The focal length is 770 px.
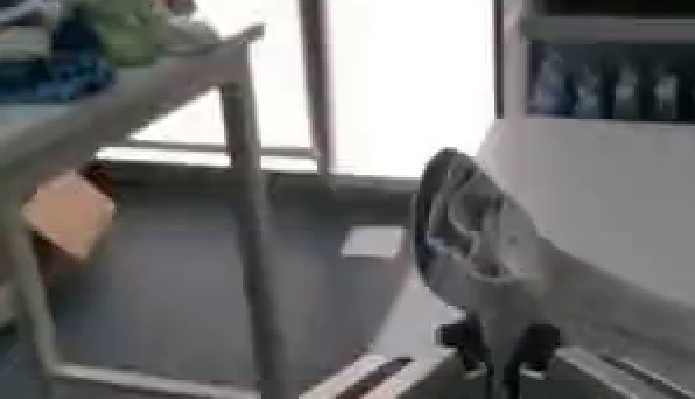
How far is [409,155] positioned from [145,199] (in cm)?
86.1

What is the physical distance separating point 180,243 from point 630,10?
55.64 inches

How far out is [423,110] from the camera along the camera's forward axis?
2.177 m

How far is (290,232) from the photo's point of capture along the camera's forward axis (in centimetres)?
225.3

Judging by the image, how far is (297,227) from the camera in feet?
7.474

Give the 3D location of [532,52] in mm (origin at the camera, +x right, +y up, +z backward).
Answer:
(411, 325, -1654)

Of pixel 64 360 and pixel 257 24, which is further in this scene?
pixel 64 360

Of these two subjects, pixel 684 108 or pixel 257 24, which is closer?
pixel 257 24

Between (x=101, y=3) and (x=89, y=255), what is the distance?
138.9cm

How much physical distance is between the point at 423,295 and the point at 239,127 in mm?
811

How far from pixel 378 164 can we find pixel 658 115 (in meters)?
1.086

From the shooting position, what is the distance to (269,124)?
2.398 metres

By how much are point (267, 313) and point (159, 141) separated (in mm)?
1360

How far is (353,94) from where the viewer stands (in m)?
2.232

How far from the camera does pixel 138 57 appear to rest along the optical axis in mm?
923

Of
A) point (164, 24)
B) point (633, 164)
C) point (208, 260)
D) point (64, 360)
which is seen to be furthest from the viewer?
point (208, 260)

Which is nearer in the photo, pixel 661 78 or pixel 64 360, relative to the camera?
pixel 661 78

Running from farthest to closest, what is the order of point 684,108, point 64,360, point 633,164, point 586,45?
point 64,360
point 586,45
point 684,108
point 633,164

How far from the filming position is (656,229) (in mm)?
456

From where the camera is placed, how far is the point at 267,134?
241.4 cm

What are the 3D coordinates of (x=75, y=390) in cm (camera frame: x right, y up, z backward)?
(-53.3, -37.8, -164.3)

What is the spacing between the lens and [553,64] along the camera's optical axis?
1.558m

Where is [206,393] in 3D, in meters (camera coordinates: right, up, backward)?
(-0.258, -0.360, -1.517)
